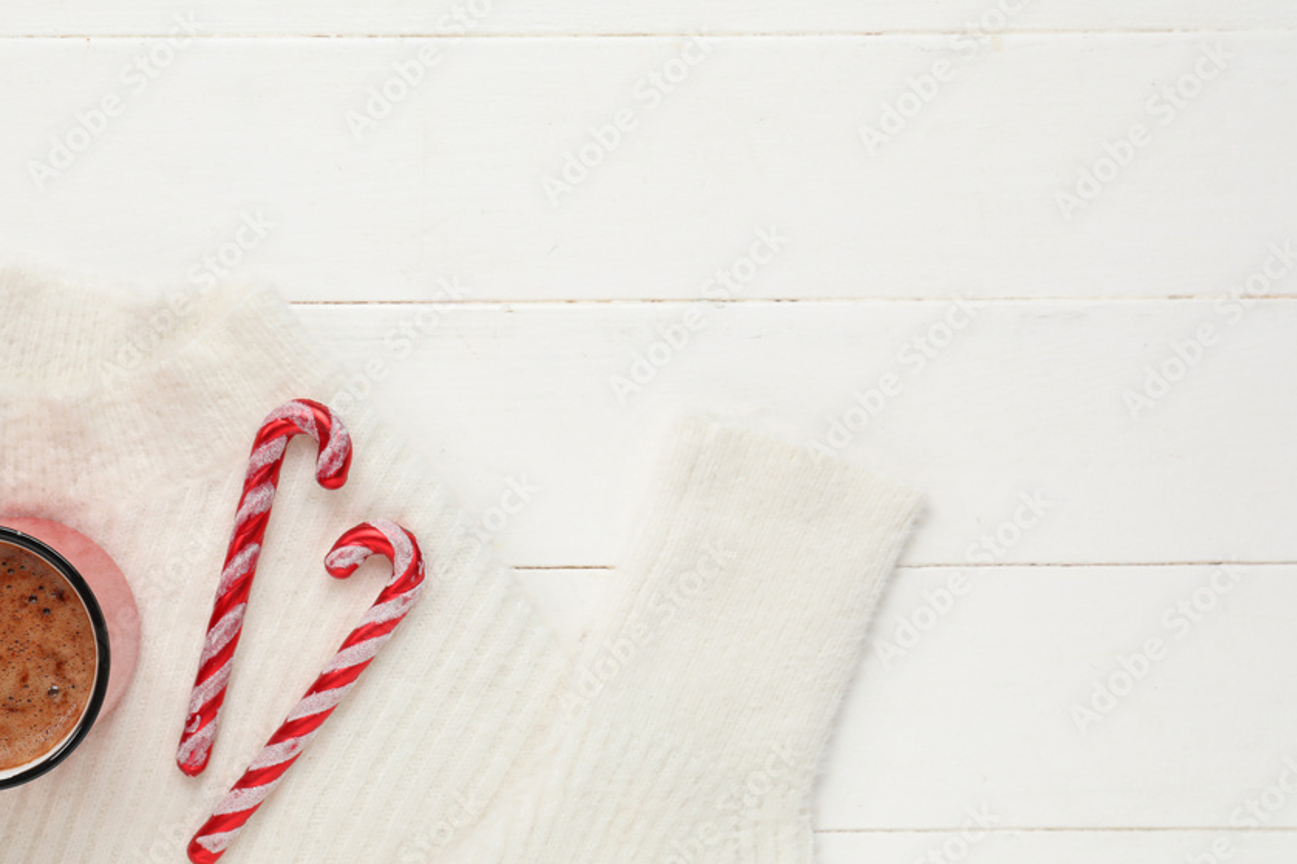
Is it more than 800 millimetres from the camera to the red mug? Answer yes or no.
no
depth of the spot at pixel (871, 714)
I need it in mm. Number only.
506
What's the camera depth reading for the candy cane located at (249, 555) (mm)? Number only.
478
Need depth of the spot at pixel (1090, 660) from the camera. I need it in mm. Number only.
510
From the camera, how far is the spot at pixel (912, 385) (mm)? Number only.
505
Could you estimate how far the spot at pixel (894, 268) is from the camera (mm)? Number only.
504
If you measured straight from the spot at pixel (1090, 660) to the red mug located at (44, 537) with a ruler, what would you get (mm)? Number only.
392
